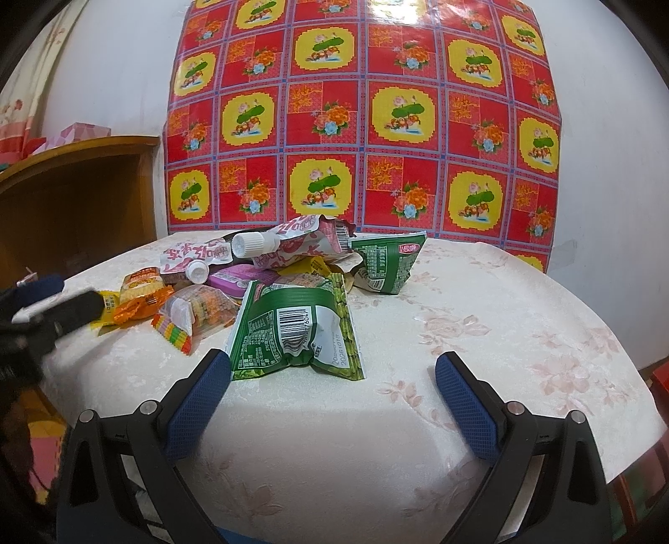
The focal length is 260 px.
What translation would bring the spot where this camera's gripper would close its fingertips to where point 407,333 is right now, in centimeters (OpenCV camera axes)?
(4.3, -0.4, 2.2)

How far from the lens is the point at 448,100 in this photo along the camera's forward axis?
0.350m

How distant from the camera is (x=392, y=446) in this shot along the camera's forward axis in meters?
0.078

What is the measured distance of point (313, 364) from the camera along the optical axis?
11.3 cm

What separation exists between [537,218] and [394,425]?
0.539 meters

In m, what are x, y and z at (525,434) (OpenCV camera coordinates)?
(0.056, 0.045, 0.049)

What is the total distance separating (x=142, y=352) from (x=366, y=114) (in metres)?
0.465

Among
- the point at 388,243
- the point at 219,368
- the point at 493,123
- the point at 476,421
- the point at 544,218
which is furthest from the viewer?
the point at 544,218

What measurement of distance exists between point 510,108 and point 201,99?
2.072 feet

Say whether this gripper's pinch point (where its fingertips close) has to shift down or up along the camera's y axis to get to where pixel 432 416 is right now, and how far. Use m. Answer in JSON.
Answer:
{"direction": "down", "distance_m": 0.020}

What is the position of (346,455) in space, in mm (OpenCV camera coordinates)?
(4, 61, 75)

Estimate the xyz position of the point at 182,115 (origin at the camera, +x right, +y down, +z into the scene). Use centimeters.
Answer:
(-33.6, -36.5, 40.6)

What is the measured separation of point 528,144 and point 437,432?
543mm

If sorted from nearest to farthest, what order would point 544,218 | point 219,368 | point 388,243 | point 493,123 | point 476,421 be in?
point 476,421 → point 219,368 → point 388,243 → point 493,123 → point 544,218

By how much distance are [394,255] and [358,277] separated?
4.0 cm

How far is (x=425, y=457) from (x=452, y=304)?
0.137 metres

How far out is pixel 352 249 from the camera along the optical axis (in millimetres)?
194

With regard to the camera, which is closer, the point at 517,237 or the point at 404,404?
the point at 404,404

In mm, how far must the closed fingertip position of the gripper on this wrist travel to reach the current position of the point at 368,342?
22

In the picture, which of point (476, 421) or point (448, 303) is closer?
point (476, 421)

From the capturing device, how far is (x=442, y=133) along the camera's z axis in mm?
379

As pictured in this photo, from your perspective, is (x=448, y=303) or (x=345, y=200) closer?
(x=448, y=303)

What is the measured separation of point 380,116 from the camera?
1.262 feet

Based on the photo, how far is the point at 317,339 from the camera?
10.8 centimetres

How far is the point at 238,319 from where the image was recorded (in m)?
0.129

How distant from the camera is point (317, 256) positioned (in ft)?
0.573

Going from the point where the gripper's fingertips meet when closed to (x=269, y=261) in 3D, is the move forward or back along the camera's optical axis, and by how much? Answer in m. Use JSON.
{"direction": "forward", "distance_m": 0.059}
